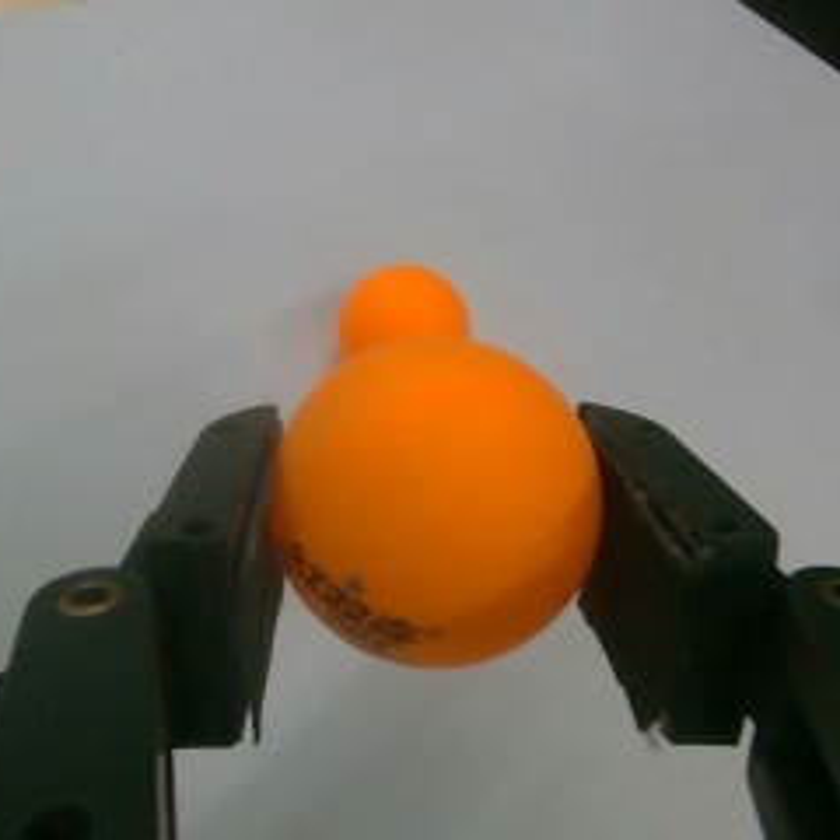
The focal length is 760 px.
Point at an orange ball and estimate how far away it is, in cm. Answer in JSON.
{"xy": [435, 502], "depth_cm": 6.7}
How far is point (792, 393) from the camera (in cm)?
28.8
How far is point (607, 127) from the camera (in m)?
0.361
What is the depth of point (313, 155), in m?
0.296
